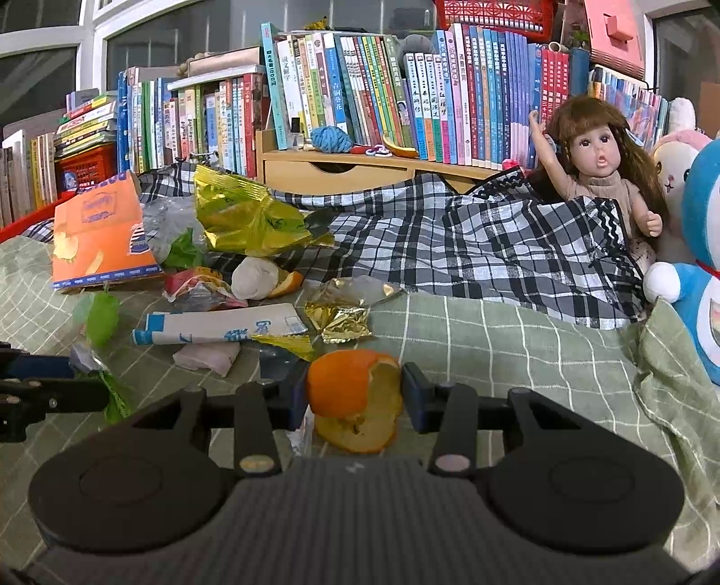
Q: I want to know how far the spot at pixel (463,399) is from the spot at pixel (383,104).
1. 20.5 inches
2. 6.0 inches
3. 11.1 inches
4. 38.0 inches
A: 1
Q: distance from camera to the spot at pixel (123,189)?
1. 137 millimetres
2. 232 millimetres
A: 2
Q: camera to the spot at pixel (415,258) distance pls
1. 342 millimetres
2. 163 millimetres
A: 1
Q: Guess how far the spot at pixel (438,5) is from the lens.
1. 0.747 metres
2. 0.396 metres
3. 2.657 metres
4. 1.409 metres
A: 2
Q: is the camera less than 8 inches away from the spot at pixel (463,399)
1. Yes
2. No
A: 1
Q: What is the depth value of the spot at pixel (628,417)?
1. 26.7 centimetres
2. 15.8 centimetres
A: 2
